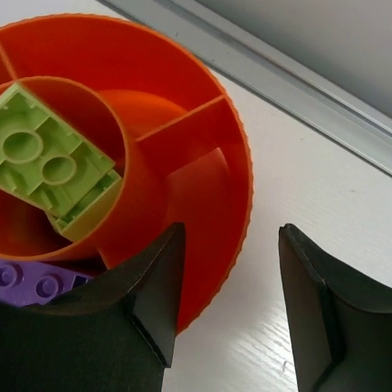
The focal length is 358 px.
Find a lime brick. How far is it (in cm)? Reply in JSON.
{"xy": [32, 161], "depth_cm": 12.2}
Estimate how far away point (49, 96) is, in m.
0.13
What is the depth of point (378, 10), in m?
0.22
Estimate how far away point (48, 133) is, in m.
0.12
